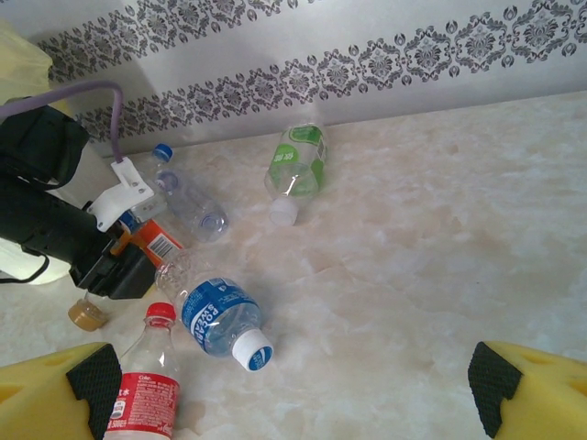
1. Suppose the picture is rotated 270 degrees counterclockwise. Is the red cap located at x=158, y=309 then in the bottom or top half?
top
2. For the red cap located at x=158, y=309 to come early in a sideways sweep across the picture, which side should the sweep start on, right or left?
left
